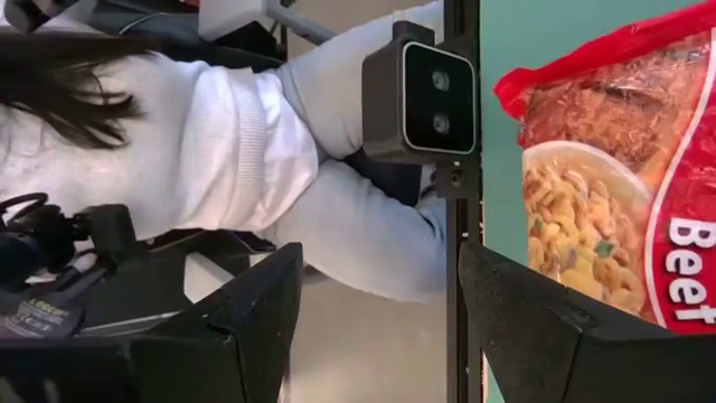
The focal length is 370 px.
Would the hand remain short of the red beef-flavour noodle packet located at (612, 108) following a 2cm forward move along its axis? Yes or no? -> No
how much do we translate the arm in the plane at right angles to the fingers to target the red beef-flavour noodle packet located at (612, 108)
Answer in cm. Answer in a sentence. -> Shift it 6.1cm to the right and 4.5cm up.
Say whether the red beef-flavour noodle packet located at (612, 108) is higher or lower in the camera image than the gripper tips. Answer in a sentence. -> The red beef-flavour noodle packet located at (612, 108) is higher in the camera image.
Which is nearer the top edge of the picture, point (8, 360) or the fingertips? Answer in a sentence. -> The fingertips are closer to the top edge than point (8, 360).
